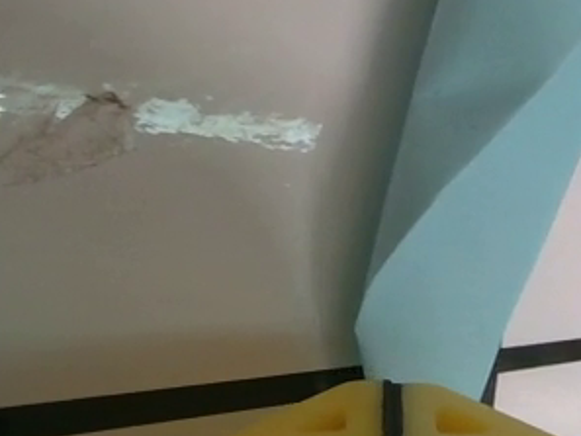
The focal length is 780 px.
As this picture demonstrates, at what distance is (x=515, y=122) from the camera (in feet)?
0.35

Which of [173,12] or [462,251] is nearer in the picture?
[173,12]

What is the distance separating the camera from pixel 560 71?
0.11m

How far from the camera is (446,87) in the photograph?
0.335 feet

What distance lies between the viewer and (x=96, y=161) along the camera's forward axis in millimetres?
86

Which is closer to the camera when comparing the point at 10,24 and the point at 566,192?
the point at 10,24

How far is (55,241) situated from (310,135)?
1.28 inches

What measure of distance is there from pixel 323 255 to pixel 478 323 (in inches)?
1.11

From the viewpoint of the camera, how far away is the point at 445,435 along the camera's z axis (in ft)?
0.26

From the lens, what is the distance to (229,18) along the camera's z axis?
90 mm

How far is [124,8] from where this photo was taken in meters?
0.08

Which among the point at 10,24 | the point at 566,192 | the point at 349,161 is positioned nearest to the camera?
the point at 10,24

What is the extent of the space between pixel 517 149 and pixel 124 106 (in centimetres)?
5.5

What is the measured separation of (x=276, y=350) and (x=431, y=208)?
28 millimetres

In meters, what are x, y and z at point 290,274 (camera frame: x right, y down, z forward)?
(0.000, 0.007, 0.100)

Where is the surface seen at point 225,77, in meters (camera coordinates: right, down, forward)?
(-0.007, -0.017, 0.091)

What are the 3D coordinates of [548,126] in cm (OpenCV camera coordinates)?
(3.8, -1.3, 10.9)

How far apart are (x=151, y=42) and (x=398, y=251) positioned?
4.2 centimetres

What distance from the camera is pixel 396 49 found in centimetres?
10.2

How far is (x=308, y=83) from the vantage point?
0.10 meters

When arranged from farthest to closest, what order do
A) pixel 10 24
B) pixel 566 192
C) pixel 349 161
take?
pixel 566 192 > pixel 349 161 > pixel 10 24
